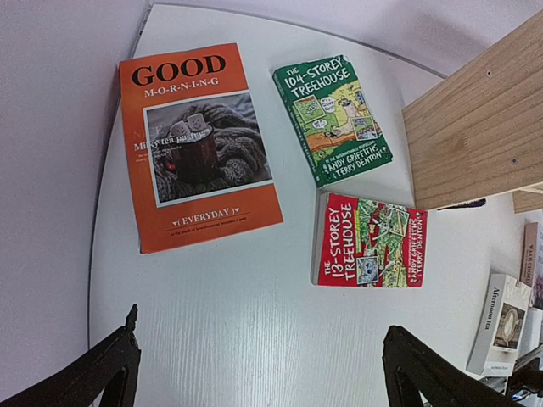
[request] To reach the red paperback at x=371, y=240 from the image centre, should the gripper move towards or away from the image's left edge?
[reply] Away from.
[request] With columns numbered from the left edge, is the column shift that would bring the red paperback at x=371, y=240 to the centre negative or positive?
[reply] Negative.
